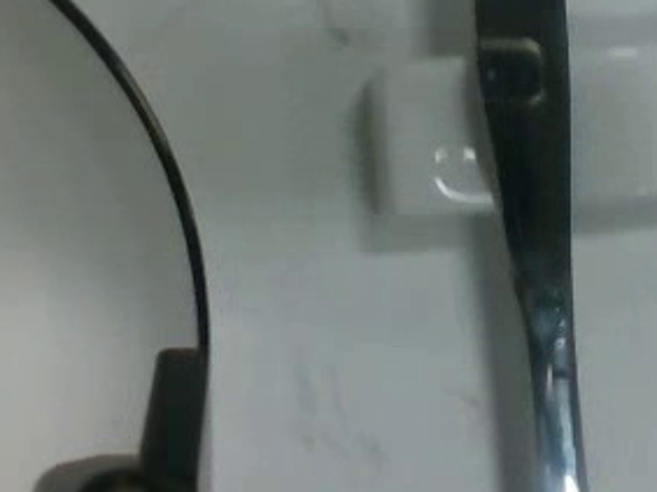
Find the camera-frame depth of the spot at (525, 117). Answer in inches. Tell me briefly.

9.8 inches, roughly.

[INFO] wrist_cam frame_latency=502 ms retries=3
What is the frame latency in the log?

The frame latency is 502 ms.

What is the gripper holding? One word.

Nothing

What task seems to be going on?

Possibly picking up shiny metal utensil

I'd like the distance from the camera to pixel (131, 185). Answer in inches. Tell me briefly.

Somewhere near 10.5 inches.

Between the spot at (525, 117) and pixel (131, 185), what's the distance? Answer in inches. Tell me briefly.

Roughly 3.0 inches in a straight line.

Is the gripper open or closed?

Can't tell from this view

